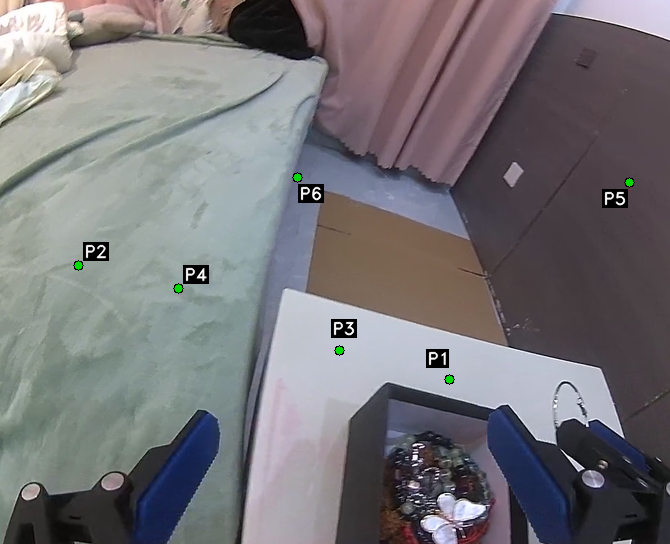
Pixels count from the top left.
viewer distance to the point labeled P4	25.5 centimetres
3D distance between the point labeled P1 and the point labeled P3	10.4 centimetres
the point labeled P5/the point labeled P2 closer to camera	the point labeled P2
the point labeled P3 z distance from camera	26.3 centimetres
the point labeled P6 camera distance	135.5 centimetres
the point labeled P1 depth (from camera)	27.7 centimetres
